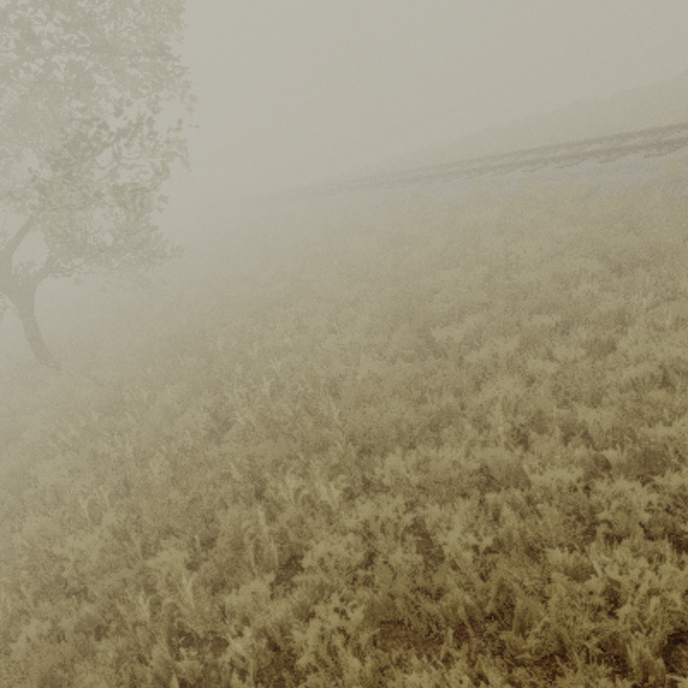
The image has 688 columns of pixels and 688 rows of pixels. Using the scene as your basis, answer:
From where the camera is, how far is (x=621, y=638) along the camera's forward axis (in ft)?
12.6

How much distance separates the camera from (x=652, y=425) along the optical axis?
541cm

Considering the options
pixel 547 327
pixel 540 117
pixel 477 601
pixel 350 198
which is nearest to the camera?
pixel 477 601

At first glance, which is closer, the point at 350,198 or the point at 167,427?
the point at 167,427

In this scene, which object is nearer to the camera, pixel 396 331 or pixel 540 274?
pixel 540 274

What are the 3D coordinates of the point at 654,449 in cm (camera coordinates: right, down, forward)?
(279, 100, 535)

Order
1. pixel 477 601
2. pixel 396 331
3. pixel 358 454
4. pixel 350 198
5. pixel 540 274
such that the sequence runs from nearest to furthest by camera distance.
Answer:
pixel 477 601 < pixel 358 454 < pixel 540 274 < pixel 396 331 < pixel 350 198

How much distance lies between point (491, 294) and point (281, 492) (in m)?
5.47

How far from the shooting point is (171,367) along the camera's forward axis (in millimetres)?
11208

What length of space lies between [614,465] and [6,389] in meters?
14.1

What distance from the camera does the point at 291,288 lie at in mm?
14079

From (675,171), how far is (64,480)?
1289 cm

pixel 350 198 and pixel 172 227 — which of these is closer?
pixel 350 198

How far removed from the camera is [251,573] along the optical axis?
5.14m

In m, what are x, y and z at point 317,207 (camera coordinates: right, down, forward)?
(-1.42, -6.30, 26.59)

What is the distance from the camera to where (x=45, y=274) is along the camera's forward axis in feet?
48.0

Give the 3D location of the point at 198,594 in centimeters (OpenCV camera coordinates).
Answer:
(-138, 237, 488)

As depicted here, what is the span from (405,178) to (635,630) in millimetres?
20884

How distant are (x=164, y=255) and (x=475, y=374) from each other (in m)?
12.0

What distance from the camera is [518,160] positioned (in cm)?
1951

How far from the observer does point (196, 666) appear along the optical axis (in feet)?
14.5
